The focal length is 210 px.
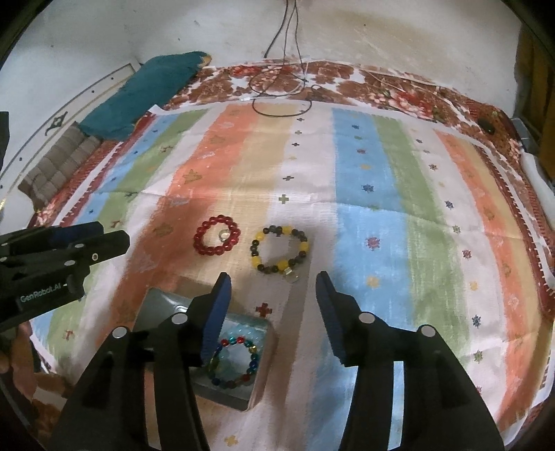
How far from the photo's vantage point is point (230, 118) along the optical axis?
21.33 inches

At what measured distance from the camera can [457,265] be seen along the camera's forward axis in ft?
0.829

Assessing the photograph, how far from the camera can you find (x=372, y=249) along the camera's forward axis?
28.6 cm

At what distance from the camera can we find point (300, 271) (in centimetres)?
27.5

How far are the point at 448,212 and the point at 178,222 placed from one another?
1.645 feet

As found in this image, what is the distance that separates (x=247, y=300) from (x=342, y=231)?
16.3 centimetres

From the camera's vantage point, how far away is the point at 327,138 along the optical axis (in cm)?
45.4

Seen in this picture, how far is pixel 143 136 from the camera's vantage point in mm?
562

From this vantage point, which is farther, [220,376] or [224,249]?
[224,249]

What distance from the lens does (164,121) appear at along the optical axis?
1.993 feet

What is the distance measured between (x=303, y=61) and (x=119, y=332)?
102.2 cm

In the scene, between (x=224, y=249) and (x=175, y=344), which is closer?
(x=175, y=344)

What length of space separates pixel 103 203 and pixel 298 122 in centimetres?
53.3

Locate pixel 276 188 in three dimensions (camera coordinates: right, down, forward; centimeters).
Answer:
(-0.1, -6.5, 36.3)

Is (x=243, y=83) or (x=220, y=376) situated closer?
(x=220, y=376)

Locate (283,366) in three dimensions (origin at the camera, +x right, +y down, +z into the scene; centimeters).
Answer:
(0.7, 15.6, 20.3)

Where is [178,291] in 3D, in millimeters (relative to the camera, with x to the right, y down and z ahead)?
(-137, 90, 266)

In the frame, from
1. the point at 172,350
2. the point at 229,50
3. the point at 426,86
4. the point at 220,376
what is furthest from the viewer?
the point at 229,50

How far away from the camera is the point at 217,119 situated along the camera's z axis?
1.785 feet

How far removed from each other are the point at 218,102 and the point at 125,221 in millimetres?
526

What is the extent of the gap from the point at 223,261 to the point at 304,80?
73.5 cm

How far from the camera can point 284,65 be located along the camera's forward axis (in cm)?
73.2

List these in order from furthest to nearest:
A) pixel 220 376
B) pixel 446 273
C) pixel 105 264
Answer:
pixel 105 264 > pixel 446 273 > pixel 220 376
